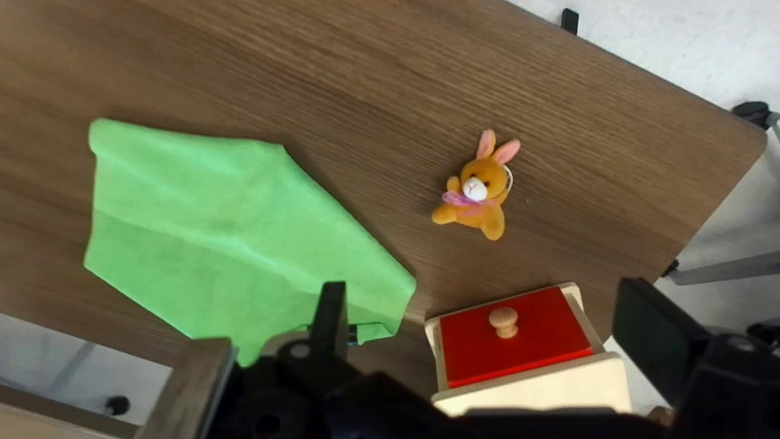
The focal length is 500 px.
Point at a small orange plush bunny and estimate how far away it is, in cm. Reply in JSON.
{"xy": [476, 194], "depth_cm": 39.2}
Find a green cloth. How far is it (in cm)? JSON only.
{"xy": [223, 238], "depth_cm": 45.5}
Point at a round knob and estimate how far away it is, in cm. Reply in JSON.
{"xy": [503, 316], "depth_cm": 44.4}
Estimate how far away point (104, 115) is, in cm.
41.3
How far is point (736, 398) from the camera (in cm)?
9.1
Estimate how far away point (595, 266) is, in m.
0.461
